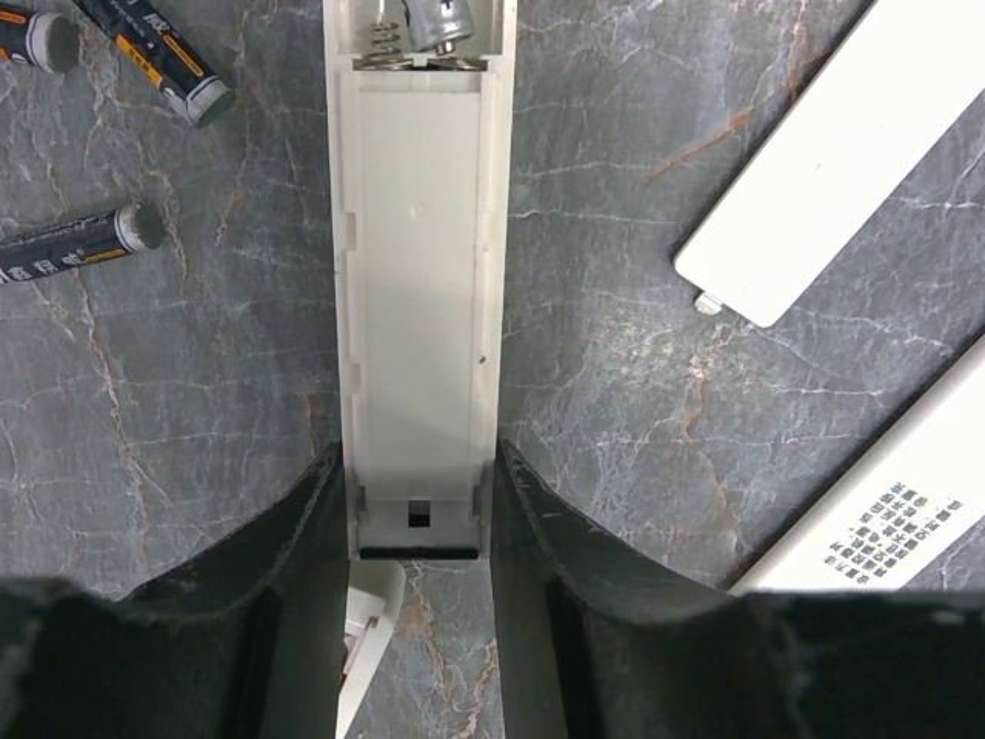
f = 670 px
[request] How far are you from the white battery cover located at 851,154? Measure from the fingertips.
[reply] approximately 10.1 centimetres
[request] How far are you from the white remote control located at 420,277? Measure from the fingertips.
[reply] approximately 5.1 centimetres
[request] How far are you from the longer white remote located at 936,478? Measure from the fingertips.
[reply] approximately 10.7 centimetres
